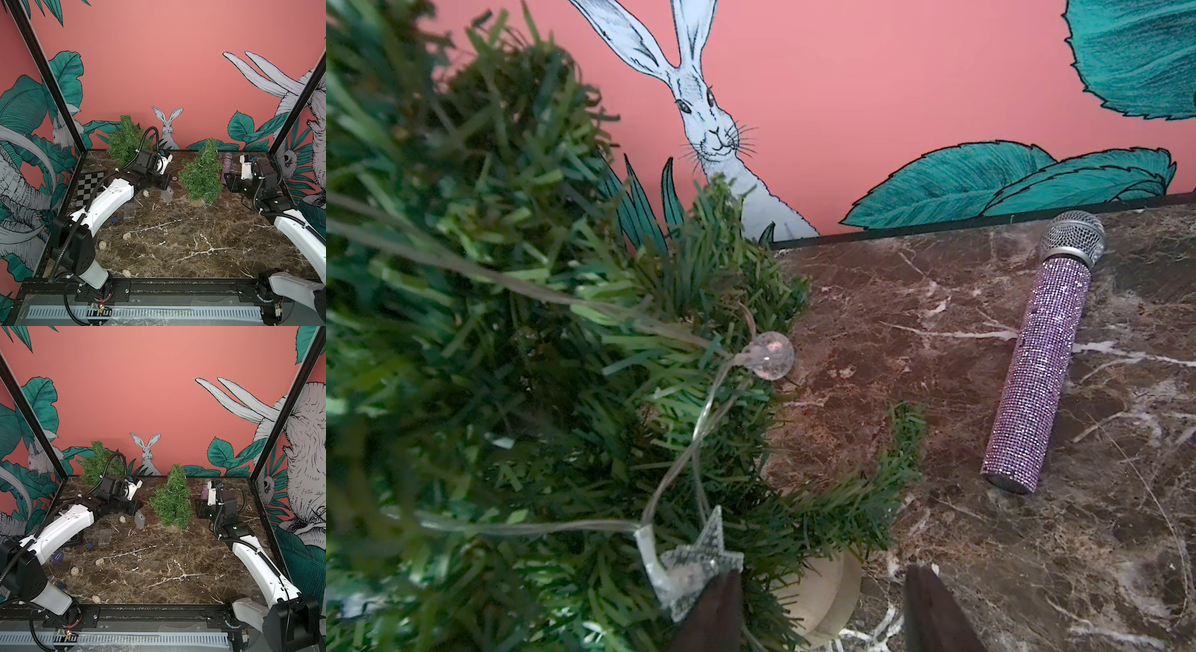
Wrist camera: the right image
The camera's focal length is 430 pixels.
Lengthwise, the glittery pink microphone @ 1037,361 comes in at around 9.0 inches.
The star light @ 702,558 and the glittery pink microphone @ 1037,361 are 11.3 inches apart.
Weighing the star light @ 702,558 against the glittery pink microphone @ 1037,361 for camera distance, the nearer is the star light.
